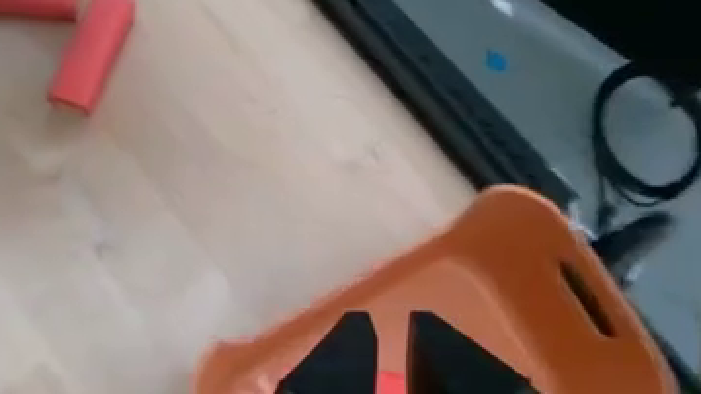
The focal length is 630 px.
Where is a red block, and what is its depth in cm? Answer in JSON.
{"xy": [90, 55], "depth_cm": 36.1}
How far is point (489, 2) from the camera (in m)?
1.537
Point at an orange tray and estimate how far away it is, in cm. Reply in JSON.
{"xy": [508, 274], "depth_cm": 35.6}
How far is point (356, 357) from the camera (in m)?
0.093
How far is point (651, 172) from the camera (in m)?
1.445
